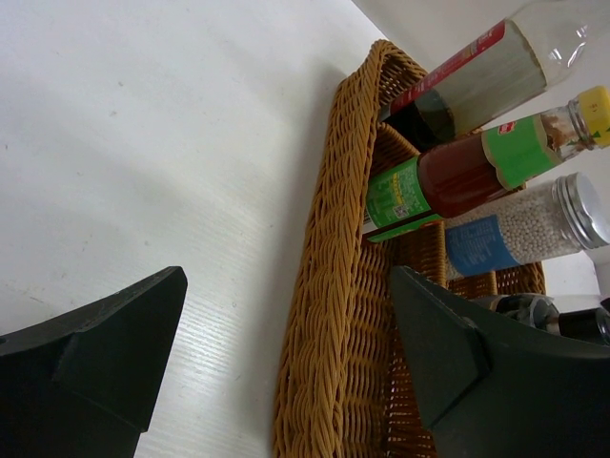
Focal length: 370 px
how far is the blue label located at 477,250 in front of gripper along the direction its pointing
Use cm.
Around 11 cm.
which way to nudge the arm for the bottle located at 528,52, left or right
Right.
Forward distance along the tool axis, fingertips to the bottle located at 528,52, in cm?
Around 18 cm.
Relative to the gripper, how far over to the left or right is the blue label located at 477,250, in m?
Right 0.16 m.
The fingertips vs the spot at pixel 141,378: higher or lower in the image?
Higher.
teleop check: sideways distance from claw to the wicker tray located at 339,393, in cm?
Right 3 cm.
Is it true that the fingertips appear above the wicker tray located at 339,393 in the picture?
Yes.
